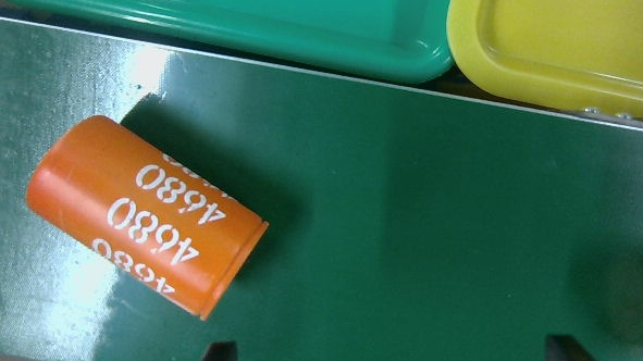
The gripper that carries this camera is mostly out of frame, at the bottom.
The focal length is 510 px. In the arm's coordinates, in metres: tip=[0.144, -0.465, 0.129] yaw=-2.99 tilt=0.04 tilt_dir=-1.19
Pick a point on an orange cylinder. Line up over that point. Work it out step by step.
Orange cylinder: pixel (120, 195)
Where the gripper would land: (379, 288)
Error right in the picture ≈ -0.095 m
Error up in the picture ≈ 0.047 m
Picture right, in the arm's axes = (cos(yaw), sin(yaw)) = (cos(-2.99), sin(-2.99)) = (-0.989, -0.151)
Picture up, in the arm's axes = (-sin(yaw), cos(yaw)) = (0.151, -0.989)
Move = error right * picture right + error up * picture up = -0.095 * (-0.989, -0.151) + 0.047 * (0.151, -0.989) = (0.101, -0.032) m
Target = tip + move = (0.144, -0.465) + (0.101, -0.032) = (0.245, -0.497) m
Length of the move = sqrt(0.101^2 + (-0.032)^2) = 0.106 m
Lined up before the move (within 0.02 m)? 0.106 >= 0.02, so no
